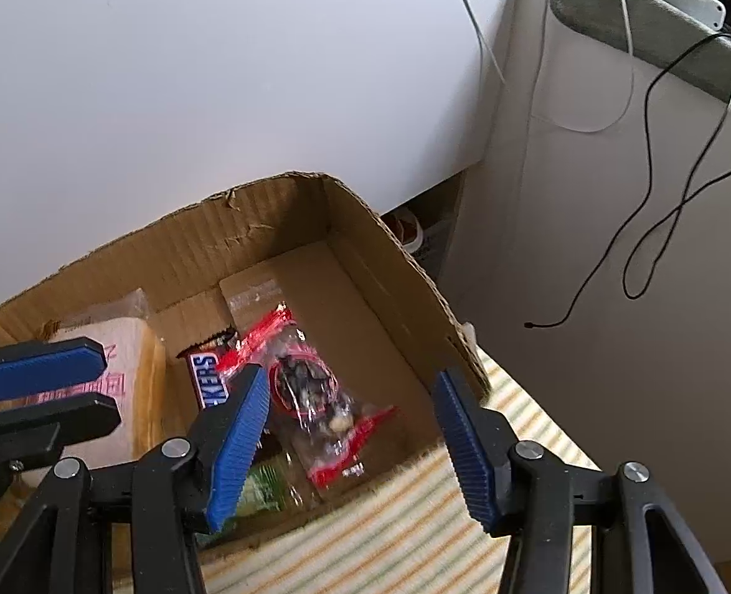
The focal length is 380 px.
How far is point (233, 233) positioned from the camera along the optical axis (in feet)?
0.734

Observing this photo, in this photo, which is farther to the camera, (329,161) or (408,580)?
(329,161)

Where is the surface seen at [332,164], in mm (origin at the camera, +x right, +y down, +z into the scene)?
(-31, -127, 353)

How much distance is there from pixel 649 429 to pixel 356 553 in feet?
1.839

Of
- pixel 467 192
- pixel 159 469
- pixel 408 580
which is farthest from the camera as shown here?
pixel 467 192

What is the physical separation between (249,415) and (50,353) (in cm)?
7.1

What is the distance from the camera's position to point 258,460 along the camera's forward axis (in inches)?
7.02

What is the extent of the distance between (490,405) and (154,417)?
17.9 centimetres

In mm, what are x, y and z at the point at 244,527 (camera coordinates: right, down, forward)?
(-58, 115, 158)

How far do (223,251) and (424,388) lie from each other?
0.146 meters

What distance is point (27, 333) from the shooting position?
0.177 meters

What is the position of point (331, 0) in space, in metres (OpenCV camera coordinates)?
(-0.023, -0.219, 0.221)

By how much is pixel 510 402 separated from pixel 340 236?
0.144 m

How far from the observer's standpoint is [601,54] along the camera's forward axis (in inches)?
11.23

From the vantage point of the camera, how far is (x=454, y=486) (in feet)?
0.580

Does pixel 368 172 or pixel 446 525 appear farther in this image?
pixel 368 172

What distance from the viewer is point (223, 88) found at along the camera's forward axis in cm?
22.7

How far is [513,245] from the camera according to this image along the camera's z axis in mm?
563

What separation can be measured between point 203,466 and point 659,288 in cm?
50.0

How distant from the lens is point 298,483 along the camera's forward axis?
0.173 meters

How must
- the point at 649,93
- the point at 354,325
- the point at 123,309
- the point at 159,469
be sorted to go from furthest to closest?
the point at 649,93 → the point at 354,325 → the point at 123,309 → the point at 159,469

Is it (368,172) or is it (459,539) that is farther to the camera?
(368,172)

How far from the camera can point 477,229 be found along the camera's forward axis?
0.613m
